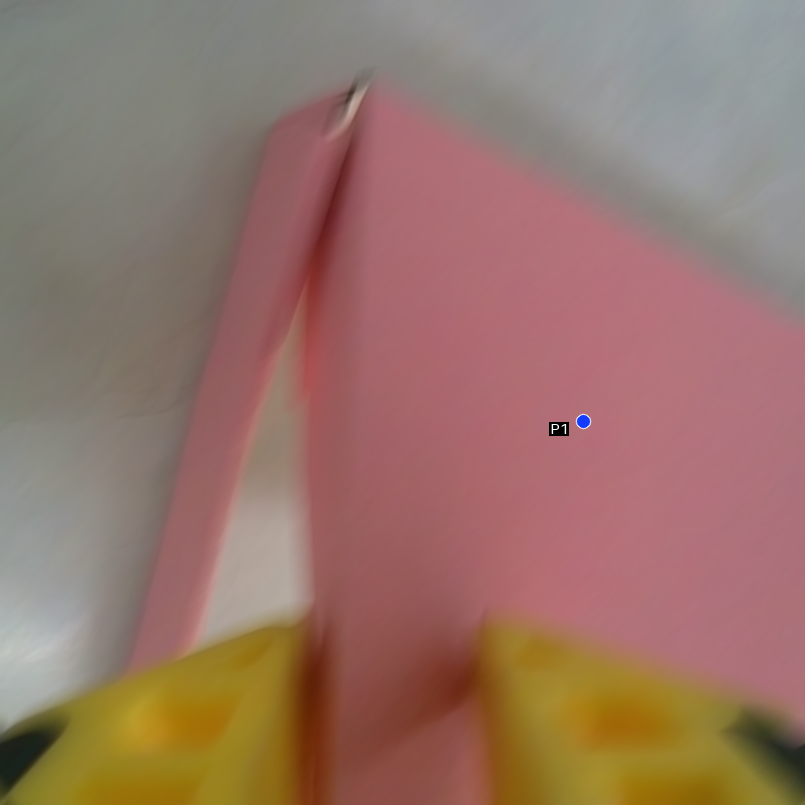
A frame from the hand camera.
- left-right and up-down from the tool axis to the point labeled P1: 1.3 inches to the right and 0.7 inches up
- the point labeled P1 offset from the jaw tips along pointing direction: 1.4 inches
